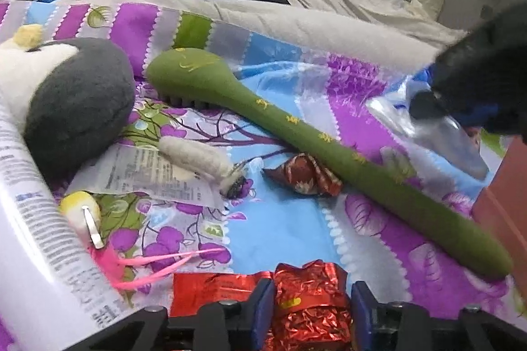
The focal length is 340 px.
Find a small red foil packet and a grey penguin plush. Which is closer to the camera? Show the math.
Small red foil packet: pixel (306, 175), depth ~ 28.6 cm
Grey penguin plush: pixel (70, 107), depth ~ 18.6 cm
Comparison: 18.6 < 28.6
Answer: grey penguin plush
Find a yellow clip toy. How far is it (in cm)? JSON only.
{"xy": [82, 208], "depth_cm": 18.1}
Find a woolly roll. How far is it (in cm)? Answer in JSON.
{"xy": [192, 156], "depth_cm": 25.9}
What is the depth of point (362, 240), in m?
0.259
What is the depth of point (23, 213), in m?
0.109
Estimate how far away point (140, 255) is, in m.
0.188
